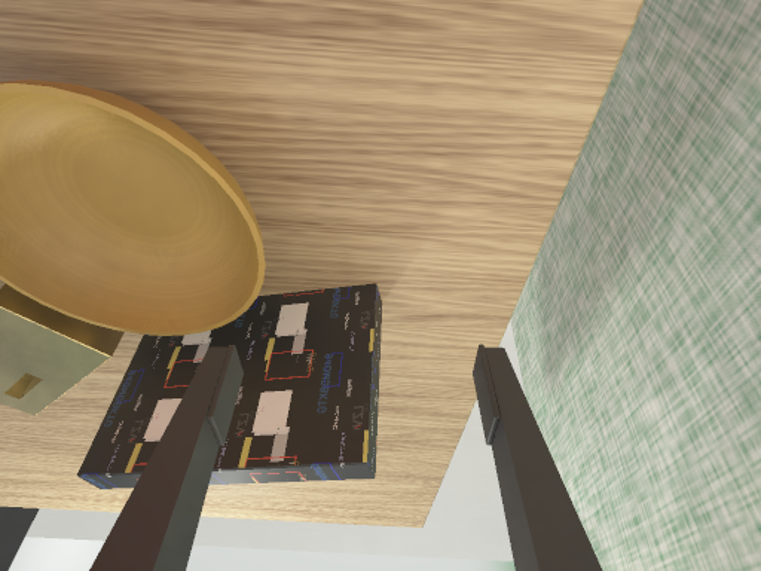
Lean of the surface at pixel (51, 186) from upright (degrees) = 60
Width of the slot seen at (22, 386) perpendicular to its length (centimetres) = 1.0
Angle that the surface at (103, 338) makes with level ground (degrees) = 90
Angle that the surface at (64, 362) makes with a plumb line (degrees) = 90
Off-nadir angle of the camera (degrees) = 47
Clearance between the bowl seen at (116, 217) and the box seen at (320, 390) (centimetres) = 1.7
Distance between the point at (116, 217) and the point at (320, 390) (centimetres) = 14.4
